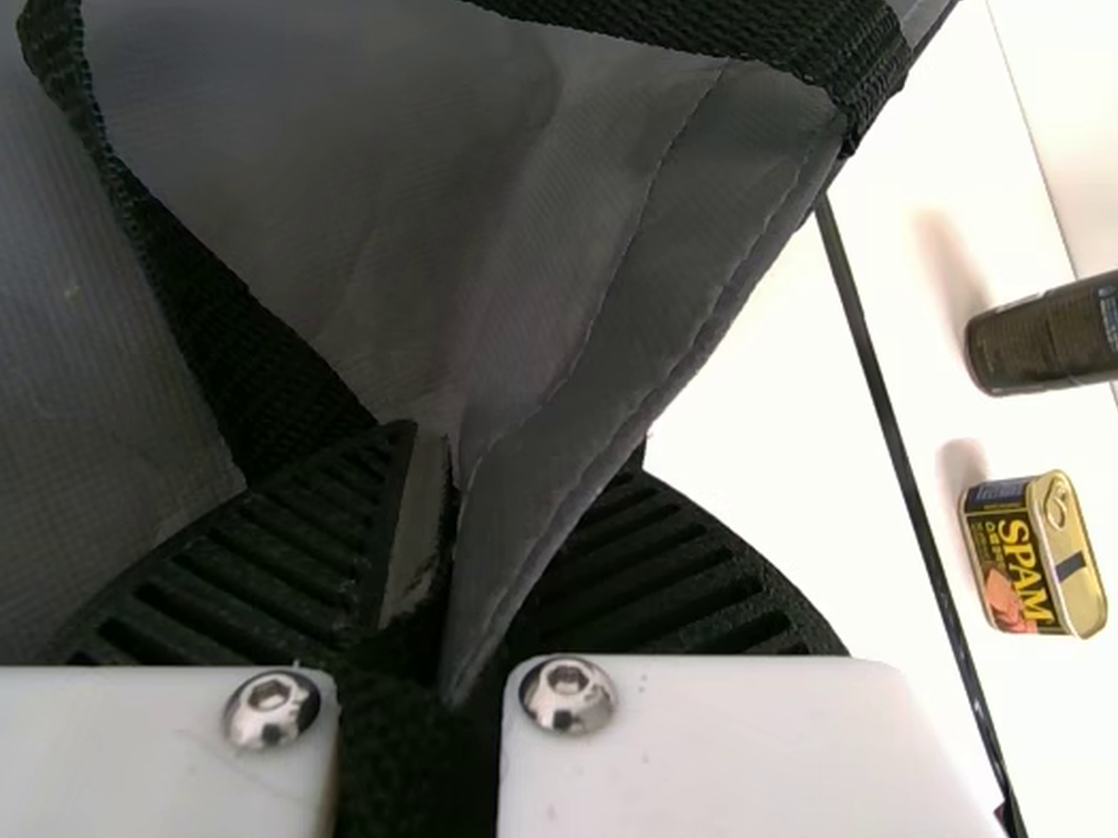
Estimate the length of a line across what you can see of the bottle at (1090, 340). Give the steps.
Physical size ≈ 6.3 cm
Endpoints: (1080, 279), (1097, 380)
Apparent size = √((1097 - 1080)² + (380 - 279)²) = 102 px
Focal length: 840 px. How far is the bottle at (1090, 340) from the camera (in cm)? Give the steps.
Depth = focal length × physical size / apparent size = 840 × 6.3 / 102 = 51.9 cm
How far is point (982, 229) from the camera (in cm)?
60.9
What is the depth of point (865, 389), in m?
0.496
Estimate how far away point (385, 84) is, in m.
0.224
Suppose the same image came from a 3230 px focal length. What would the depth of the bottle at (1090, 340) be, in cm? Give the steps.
Depth = focal length × physical size / apparent size = 3230 × 6.3 / 102 = 199.5 cm
